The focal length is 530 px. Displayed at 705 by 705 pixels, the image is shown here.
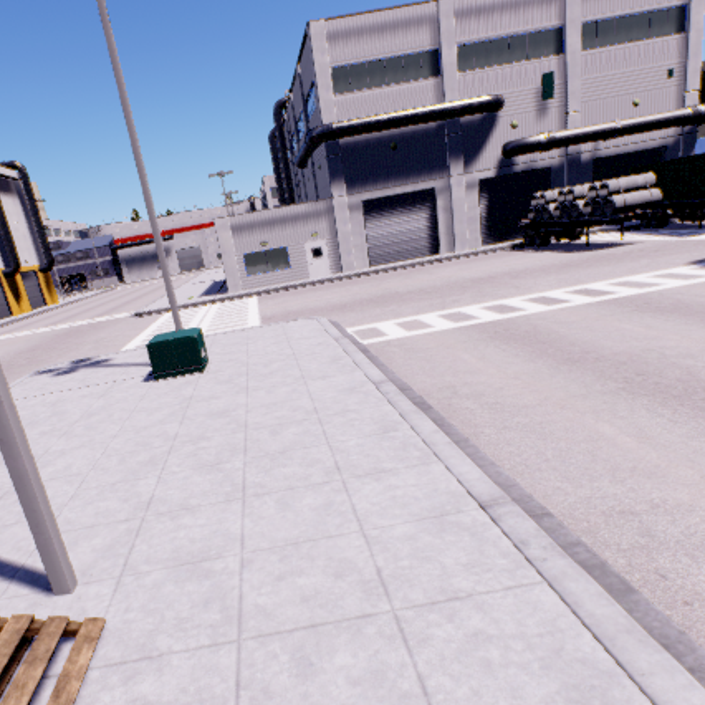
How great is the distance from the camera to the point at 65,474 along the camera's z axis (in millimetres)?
7837

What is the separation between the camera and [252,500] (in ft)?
20.3

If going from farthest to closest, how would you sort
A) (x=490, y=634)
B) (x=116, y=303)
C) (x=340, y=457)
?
(x=116, y=303) > (x=340, y=457) > (x=490, y=634)

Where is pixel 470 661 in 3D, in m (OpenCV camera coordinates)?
(0.80, 2.13, 3.52)

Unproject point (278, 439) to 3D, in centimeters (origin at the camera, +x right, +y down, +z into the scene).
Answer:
(-118, 138, 811)

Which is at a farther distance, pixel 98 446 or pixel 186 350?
pixel 186 350

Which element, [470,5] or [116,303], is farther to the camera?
[116,303]

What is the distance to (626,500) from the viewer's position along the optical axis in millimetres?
5811

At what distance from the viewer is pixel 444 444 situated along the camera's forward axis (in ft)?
23.3

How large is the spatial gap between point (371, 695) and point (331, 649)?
51 cm

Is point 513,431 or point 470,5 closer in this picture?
point 513,431

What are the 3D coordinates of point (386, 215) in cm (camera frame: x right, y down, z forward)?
(206, -910, 3822)

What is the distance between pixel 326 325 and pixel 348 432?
32.5 feet

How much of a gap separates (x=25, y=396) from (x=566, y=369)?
44.7ft

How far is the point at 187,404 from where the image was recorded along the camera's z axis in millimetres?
10762

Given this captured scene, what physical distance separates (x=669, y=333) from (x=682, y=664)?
9.68m

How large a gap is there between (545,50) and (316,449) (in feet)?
127

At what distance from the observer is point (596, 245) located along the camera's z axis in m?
30.9

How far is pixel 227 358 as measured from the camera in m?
14.9

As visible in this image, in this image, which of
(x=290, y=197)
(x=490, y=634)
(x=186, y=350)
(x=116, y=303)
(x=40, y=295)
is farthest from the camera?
(x=40, y=295)

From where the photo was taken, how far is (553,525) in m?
5.37

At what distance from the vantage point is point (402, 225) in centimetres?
3857

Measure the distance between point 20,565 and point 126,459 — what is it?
284 centimetres
